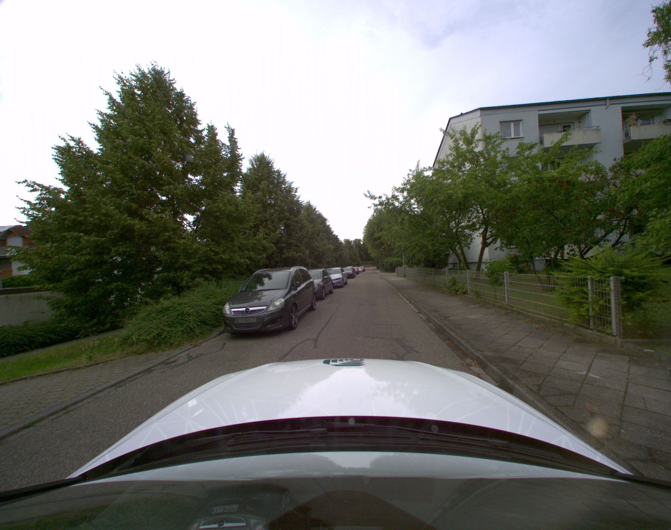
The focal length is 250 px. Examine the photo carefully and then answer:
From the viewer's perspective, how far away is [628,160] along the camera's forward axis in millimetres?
2984

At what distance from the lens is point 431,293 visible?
10.9 metres

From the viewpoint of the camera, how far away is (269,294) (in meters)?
6.15

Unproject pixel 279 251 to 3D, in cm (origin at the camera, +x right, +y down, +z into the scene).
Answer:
(-455, -88, 1875)

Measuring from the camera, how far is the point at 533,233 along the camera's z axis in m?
7.75

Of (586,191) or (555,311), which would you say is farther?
(586,191)

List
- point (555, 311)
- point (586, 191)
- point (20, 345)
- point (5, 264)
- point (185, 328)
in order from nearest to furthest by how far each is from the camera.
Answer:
point (555, 311)
point (185, 328)
point (586, 191)
point (20, 345)
point (5, 264)

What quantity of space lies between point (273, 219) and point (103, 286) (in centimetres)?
1042

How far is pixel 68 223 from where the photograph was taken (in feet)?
26.3

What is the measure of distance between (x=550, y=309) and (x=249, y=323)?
653cm

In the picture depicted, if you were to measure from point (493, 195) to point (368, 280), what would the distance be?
16478 millimetres

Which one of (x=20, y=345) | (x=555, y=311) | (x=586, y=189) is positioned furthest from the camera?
(x=20, y=345)

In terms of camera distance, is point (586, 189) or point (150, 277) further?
point (150, 277)

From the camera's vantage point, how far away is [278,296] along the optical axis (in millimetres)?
5987

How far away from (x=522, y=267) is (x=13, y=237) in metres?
56.6

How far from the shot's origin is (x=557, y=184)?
726 centimetres

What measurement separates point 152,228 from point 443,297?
37.2 feet

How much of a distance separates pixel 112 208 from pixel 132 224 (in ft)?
2.13

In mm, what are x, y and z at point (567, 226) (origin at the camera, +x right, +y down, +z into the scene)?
(6492, -1047, 7161)

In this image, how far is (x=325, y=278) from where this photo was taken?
12.7 meters

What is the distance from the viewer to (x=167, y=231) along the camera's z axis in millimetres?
8337

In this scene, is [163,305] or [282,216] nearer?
[163,305]

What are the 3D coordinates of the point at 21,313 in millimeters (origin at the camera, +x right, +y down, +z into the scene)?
(-13744, 2135, 10813)
